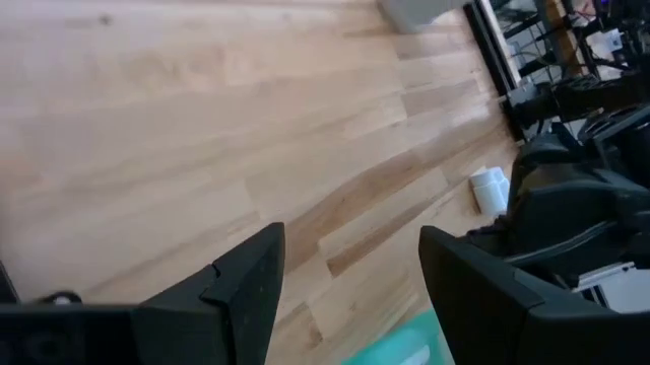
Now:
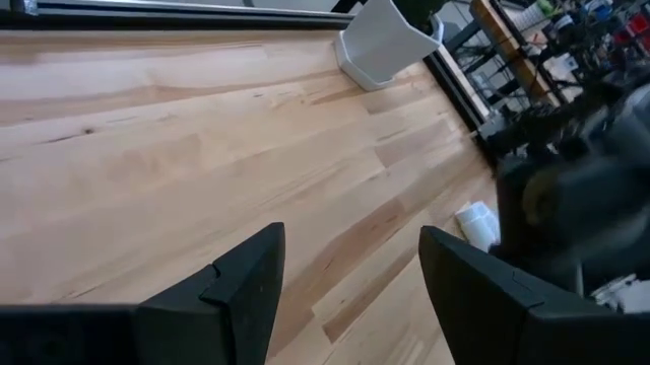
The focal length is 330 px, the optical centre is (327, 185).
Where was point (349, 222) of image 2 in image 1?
[365, 165]
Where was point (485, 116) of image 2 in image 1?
[517, 82]
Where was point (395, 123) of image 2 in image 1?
[425, 72]
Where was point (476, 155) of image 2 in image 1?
[501, 121]
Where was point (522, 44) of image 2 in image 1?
[569, 12]
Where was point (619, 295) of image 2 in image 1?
[611, 279]
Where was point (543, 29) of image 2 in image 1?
[594, 2]
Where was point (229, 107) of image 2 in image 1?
[256, 23]
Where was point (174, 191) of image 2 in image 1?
[192, 101]
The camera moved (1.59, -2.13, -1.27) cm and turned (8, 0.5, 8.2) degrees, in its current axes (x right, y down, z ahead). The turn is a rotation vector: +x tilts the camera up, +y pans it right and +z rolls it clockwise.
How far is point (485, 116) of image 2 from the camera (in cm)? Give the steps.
Same point in image 1: (517, 82)
Lens distortion: small
With the camera's turn undone = (517, 82) rotated by (-8, -0.5, -8.2) degrees = (493, 107)
Shift in y = 107 − 116 = -9 px, too small to triangulate
Estimated depth ≈ 86.6 cm
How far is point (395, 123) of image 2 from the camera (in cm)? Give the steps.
Same point in image 1: (425, 72)
Lens distortion: small
With the camera's turn undone = (425, 72) rotated by (-8, -0.5, -8.2) degrees = (405, 110)
Shift in y = 110 − 123 = -13 px
Pixels from centre = 110 − 185 = -75 px
Depth = (focal length × move down − pixels from centre × move ahead) ÷ shift = (330 × (-2.13) − (-75) × (-1.27)) ÷ (-13) = (-702.9 − 95.25) ÷ (-13) = -798.15 ÷ (-13) = 61.4 cm
